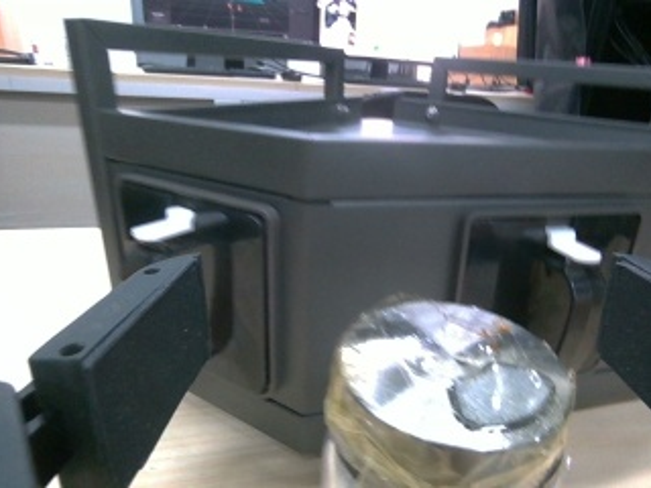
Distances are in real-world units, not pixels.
From the point at (332, 261) to the point at (7, 129) it is 1.601m.
Given the point at (318, 362) and the point at (460, 62), the farther one from the lens is the point at (460, 62).
The distance from the camera to the point at (413, 208) is 0.156m.
The point at (141, 116) sits deeper in the scene than the point at (45, 403), by 0.116m.
By my estimate, the point at (332, 261) is 0.154m from the camera.
